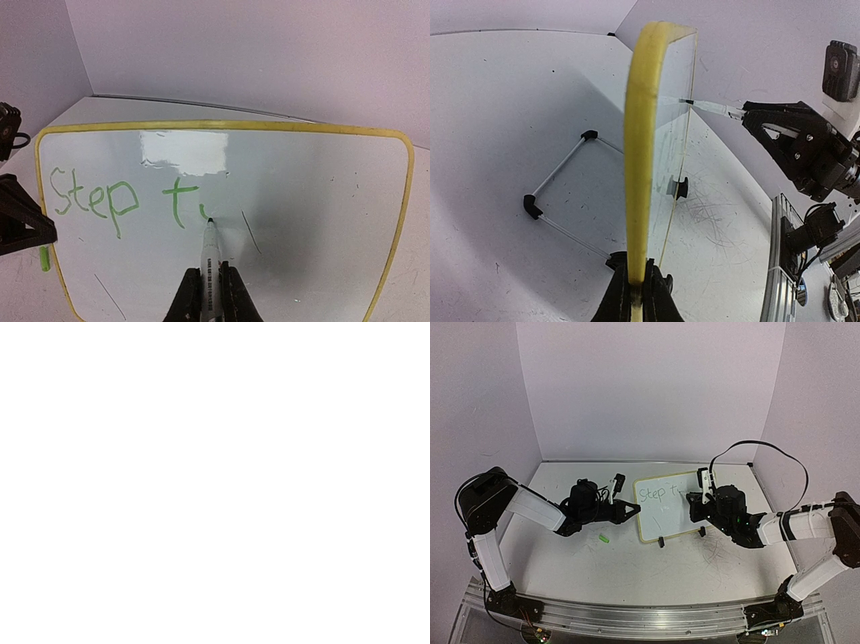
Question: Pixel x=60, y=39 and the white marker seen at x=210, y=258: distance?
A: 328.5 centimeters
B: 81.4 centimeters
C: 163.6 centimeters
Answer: B

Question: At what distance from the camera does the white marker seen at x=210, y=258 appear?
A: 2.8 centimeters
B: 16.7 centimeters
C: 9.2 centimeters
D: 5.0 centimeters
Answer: C

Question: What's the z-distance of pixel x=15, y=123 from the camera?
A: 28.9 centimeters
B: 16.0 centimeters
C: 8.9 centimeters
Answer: B

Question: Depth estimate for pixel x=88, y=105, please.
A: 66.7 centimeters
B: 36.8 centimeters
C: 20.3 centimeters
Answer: A

